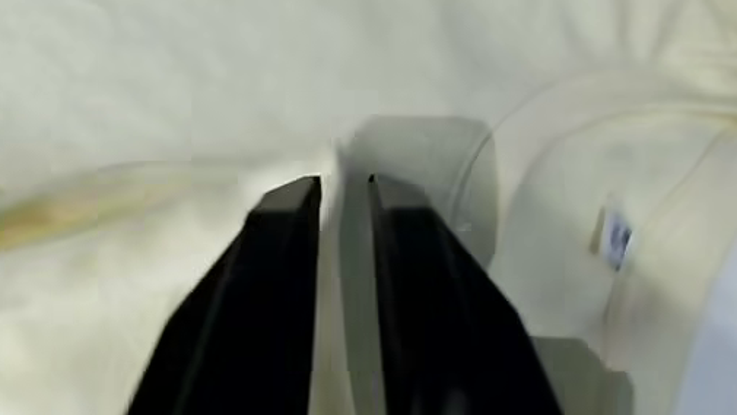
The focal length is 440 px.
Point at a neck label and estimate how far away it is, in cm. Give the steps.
Pixel: (613, 238)
Edge pixels: (611, 267), (619, 210)
Size in pixels = sqrt((619 - 611)^2 + (267 - 210)^2) = 58 px
Physical size: about 1.8 cm
Distance = focal length * physical size / size in pixels = 440 * 1.8 / 58 = 13.7 cm
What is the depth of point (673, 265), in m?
0.144
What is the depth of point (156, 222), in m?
0.109
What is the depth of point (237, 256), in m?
0.071
